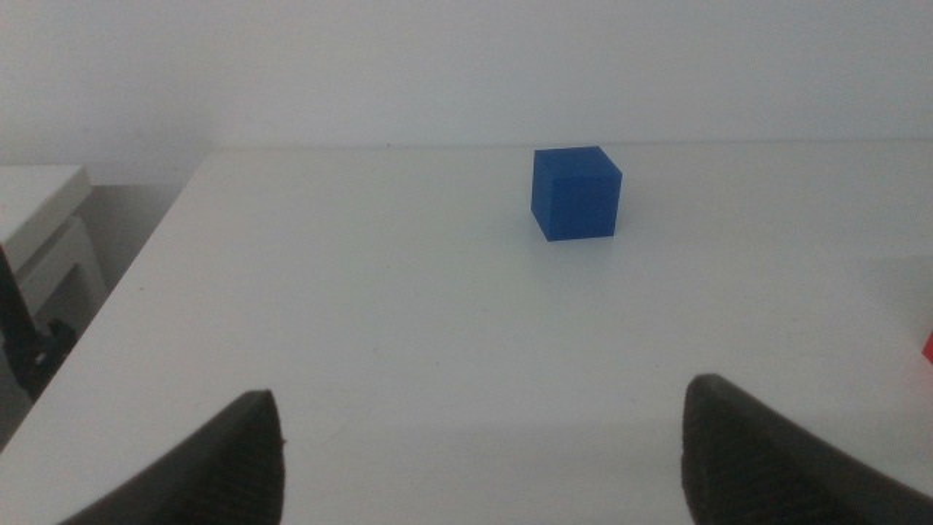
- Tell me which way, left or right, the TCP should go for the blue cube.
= right
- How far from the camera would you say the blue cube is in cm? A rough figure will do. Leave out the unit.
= 46
